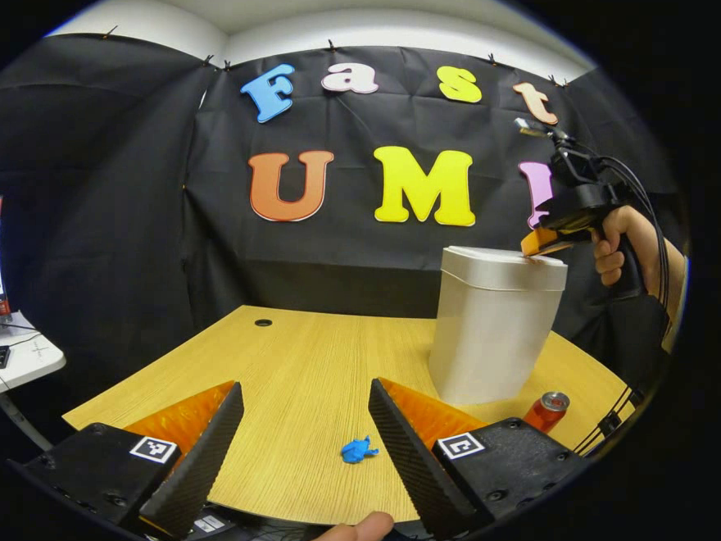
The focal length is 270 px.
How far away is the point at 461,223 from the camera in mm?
816

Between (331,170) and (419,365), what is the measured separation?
0.70m

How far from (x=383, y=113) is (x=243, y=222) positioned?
0.67 meters

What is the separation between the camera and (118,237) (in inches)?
19.85

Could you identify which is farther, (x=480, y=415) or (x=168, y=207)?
(x=168, y=207)

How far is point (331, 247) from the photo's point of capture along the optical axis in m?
0.81

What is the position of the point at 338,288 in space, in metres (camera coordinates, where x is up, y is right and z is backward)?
(-0.063, -0.067, -0.817)

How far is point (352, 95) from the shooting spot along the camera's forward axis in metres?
0.79

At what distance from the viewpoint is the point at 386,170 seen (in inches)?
31.71

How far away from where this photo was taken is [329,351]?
0.55 metres

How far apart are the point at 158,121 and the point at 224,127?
26.3 centimetres

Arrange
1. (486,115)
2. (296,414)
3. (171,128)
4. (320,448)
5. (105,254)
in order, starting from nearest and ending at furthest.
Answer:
(320,448), (296,414), (105,254), (171,128), (486,115)

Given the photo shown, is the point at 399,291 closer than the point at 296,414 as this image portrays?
No

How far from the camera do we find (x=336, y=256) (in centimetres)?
80.5

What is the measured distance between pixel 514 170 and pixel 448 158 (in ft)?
0.97

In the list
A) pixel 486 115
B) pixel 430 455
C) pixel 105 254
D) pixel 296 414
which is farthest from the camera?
pixel 486 115

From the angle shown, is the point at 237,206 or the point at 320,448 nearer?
the point at 320,448

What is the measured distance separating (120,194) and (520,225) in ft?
4.34

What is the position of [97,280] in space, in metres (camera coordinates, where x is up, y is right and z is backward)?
(-0.026, -0.701, -0.437)

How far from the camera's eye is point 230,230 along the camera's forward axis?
2.536 feet

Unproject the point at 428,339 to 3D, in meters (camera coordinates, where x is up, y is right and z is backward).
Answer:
(-0.202, 0.186, -0.652)

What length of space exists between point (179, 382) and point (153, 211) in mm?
638

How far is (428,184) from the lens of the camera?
809mm
